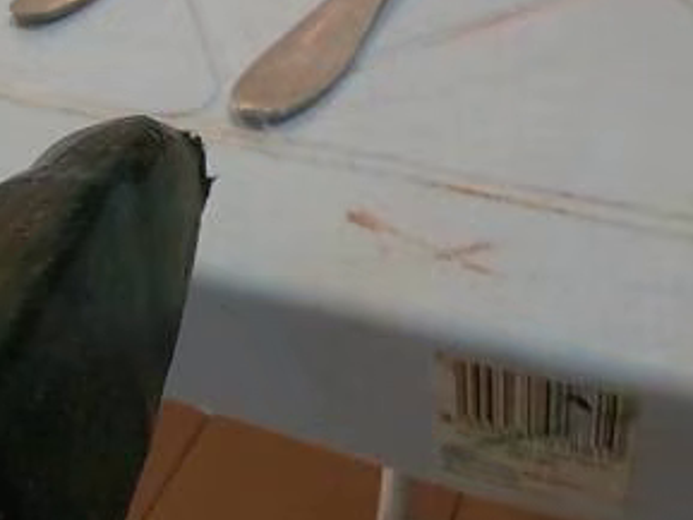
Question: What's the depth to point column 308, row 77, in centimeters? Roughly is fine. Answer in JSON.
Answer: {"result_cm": 20}

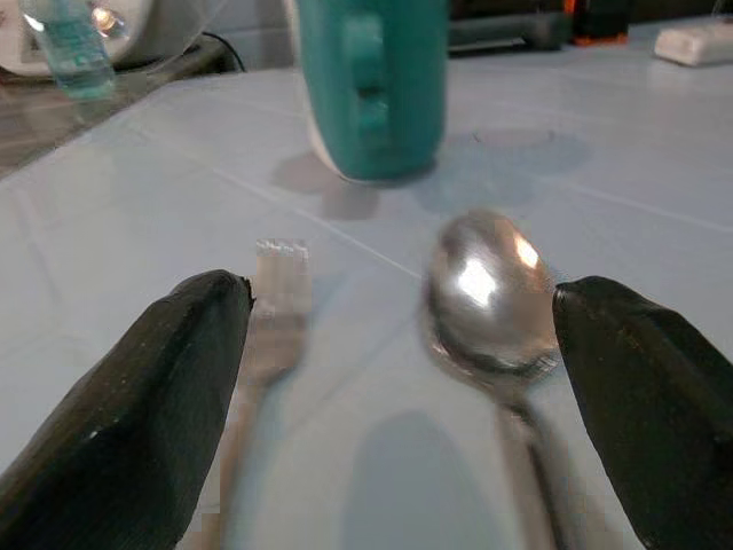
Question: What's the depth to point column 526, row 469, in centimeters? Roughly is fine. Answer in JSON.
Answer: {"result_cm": 11}

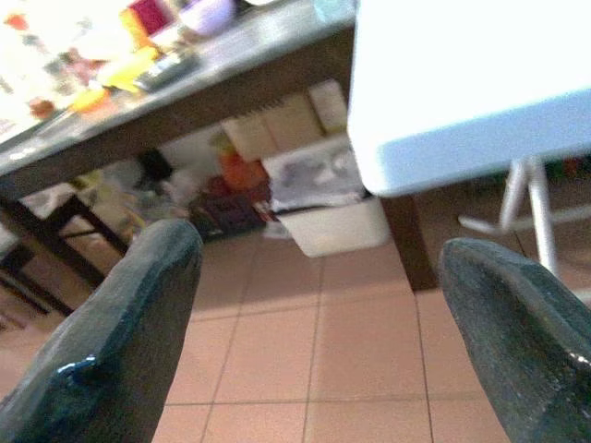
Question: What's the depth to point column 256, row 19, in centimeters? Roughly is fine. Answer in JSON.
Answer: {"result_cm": 86}

